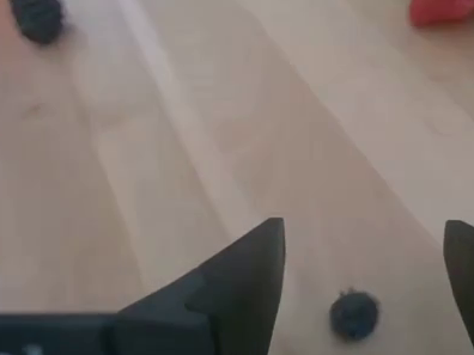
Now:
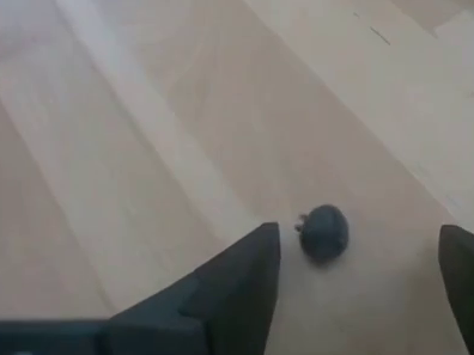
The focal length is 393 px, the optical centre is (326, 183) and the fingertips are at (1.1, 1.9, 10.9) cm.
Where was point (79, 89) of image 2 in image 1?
[163, 158]
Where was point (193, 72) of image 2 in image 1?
[257, 150]
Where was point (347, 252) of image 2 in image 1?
[375, 334]
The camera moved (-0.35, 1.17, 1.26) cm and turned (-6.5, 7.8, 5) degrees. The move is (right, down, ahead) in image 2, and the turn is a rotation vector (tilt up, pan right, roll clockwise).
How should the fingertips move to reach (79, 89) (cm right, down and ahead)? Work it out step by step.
Same point in image 1: (163, 158)
Lens distortion: small
Without the rotation = (163, 158) rotated by (6.5, -7.8, -5) degrees = (90, 127)
Shift in y = 127 − 89 = 38 px
Pixels from centre = 127 − 183 = -56 px
Depth = (focal length × move down − pixels from centre × move ahead) / shift = (393 × 1.17 − (-56) × 1.26) / 38 = (459.81 − (-70.56)) / 38 = 530.37 / 38 = 14.0 cm
Right of the camera = (x − centre x) × depth / focal length = (79 − 326) × 14.0 / 393 = -8.8 cm
Down from the camera = (y − centre y) × depth / focal length = (89 − 183) × 14.0 / 393 = -3.3 cm
From the fingertips = (right, down, depth) − fingertips = (-8.8, -3.3, 14.0) − (1.1, 1.9, 10.9) = (-9.9, -5.2, 3.1) cm
Between the fingers? no
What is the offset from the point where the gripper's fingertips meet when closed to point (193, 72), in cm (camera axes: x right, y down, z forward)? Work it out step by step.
Same point in image 1: (257, 150)
Lens distortion: small
Without the rotation = (257, 150) rotated by (6.5, -7.8, -5) degrees = (194, 111)
Shift in y = 111 − 72 = 39 px
Pixels from centre = 111 − 183 = -72 px
Depth = (focal length × move down − pixels from centre × move ahead) / shift = (393 × 1.17 − (-72) × 1.26) / 39 = (459.81 − (-90.72)) / 39 = 550.53 / 39 = 14.1 cm
Right of the camera = (x − centre x) × depth / focal length = (193 − 326) × 14.1 / 393 = -4.8 cm
Down from the camera = (y − centre y) × depth / focal length = (72 − 183) × 14.1 / 393 = -4.0 cm
From the fingertips = (right, down, depth) − fingertips = (-4.8, -4.0, 14.1) − (1.1, 1.9, 10.9) = (-5.9, -5.9, 3.2) cm
Between the fingers? no
